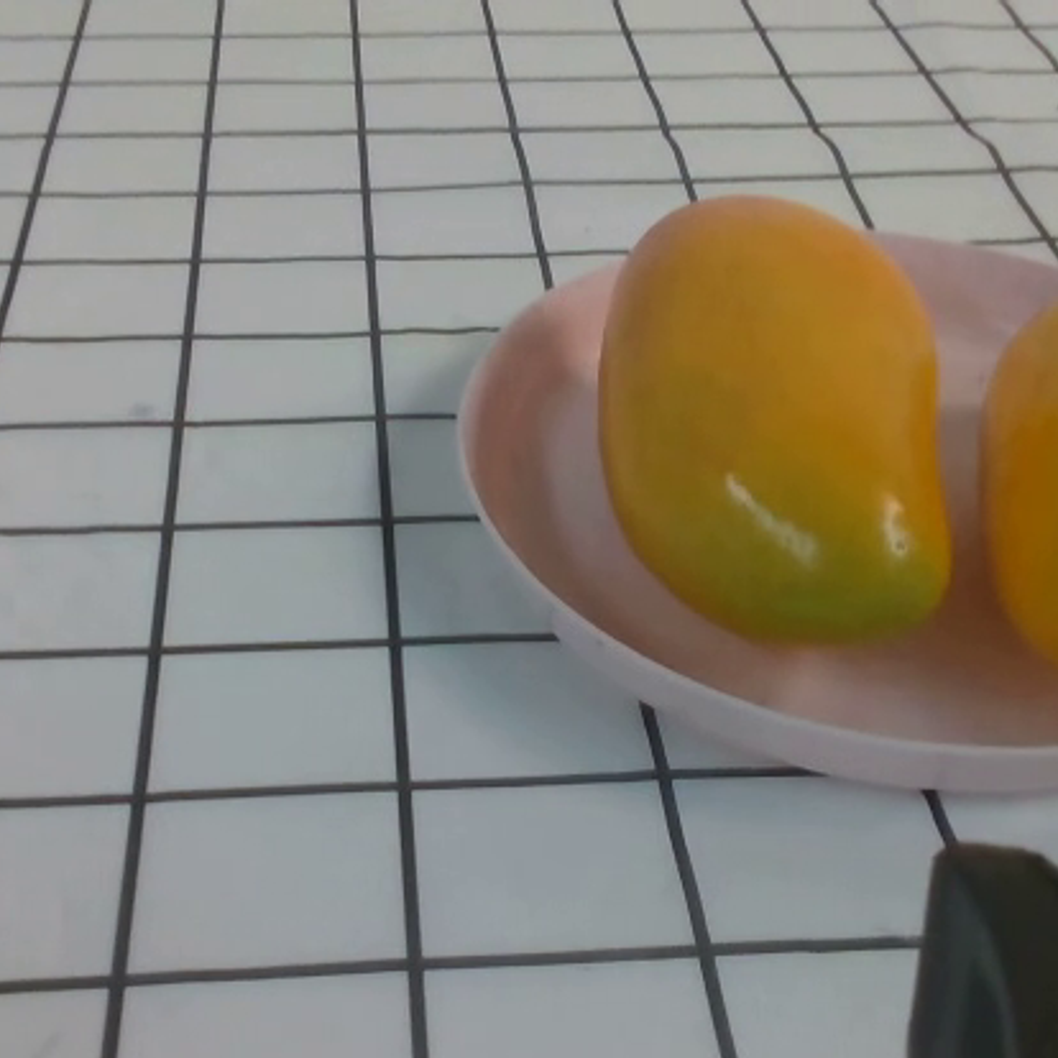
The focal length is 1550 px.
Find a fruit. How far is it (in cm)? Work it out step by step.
Position in the image: (767, 351)
Endpoints: (603, 433), (936, 408)
Span in the image = sqrt((936 - 603)**2 + (433 - 408)**2) = 334 px
Actual span ~ 6.4 cm
Depth = focal length * actual span / span in the image = 1550 * 6.4 / 334 = 29.7 cm
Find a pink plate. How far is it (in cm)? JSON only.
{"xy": [951, 704], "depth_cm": 30.1}
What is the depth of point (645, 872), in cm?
27.3
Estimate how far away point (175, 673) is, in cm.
30.8
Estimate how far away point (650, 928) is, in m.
0.264
